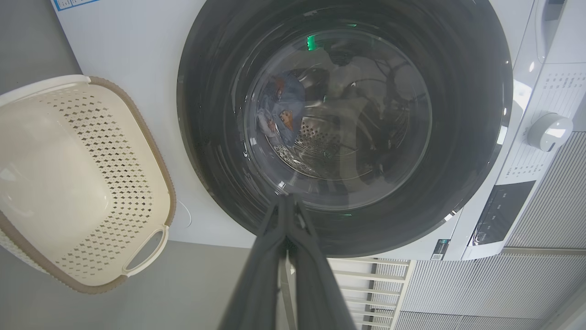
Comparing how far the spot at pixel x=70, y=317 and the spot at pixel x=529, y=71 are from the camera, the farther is the spot at pixel x=70, y=317.
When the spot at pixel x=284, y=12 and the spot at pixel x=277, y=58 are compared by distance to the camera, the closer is the spot at pixel x=284, y=12.
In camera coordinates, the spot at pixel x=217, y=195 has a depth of fifteen inches.
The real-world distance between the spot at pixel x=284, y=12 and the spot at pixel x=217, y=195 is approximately twelve inches.
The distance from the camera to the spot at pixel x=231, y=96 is thirteen inches.
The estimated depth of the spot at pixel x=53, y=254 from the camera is thirteen inches.
